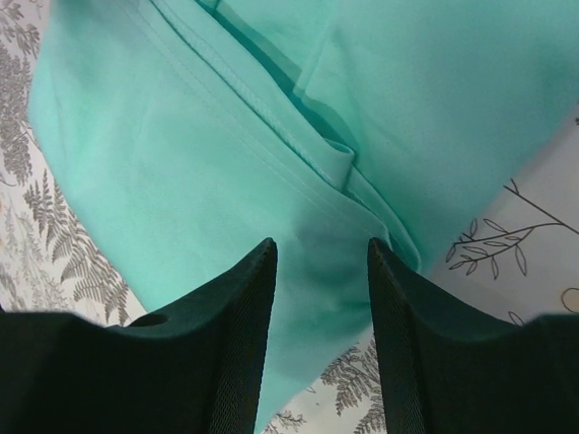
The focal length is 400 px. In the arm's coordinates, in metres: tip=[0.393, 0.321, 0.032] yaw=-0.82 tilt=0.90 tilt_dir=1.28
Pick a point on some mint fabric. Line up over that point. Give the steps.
Mint fabric: at (318, 99)
Spot straight below the gripper: (326, 244)
Error right in the image ~ -0.005 m
Error up in the image ~ 0.055 m
Image right, in the arm's axes = (cos(yaw), sin(yaw)) = (cos(-0.82), sin(-0.82)) = (0.682, -0.731)
Image up, in the arm's axes = (-sin(yaw), cos(yaw)) = (0.731, 0.682)
Move = error right * image right + error up * image up = -0.005 * (0.682, -0.731) + 0.055 * (0.731, 0.682) = (0.037, 0.041) m
Goal = tip + move = (0.393, 0.321) + (0.037, 0.041) = (0.430, 0.362) m
Length of the move = sqrt(0.037**2 + 0.041**2) = 0.055 m
Lined up before moving (within 0.02 m)? 0.055 >= 0.02, so no
